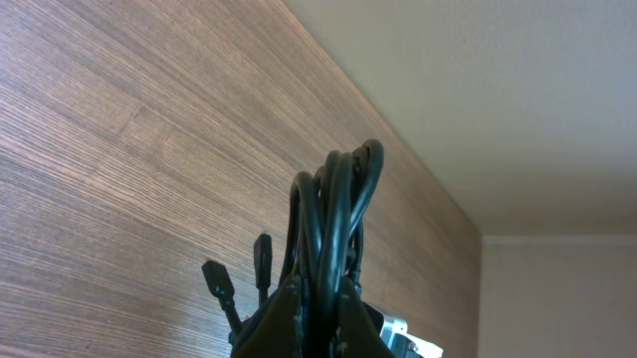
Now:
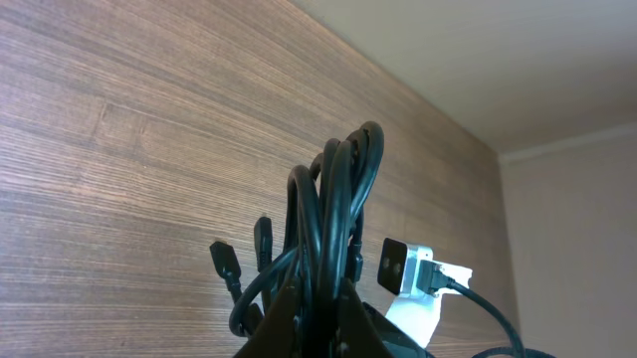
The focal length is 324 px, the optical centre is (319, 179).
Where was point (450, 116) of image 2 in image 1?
[446, 188]
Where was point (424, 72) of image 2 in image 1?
[431, 143]
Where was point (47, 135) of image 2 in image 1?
[78, 123]
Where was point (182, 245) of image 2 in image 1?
[173, 257]
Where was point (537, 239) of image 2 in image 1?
[506, 326]
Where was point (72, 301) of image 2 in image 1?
[51, 291]
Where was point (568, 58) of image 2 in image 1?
[563, 163]
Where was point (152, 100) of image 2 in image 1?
[182, 113]
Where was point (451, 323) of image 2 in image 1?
out of view
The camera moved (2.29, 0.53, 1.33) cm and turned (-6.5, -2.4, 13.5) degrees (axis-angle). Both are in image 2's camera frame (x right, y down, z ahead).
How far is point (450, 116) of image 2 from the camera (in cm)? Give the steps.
Same point in image 1: (446, 188)
Lens distortion: small
With the camera's turn undone = (446, 188) rotated by (6.5, 2.4, -13.5) degrees = (457, 119)
Parallax in x = 457 - 450 = 7 px, too small to triangulate
Depth ~ 80.2 cm
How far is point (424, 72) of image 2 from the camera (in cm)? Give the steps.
Same point in image 1: (431, 143)
Lens distortion: small
With the camera's turn undone = (431, 143) rotated by (6.5, 2.4, -13.5) degrees = (433, 77)
Parallax in x = 433 - 424 = 9 px, too small to triangulate
Depth ~ 66.1 cm
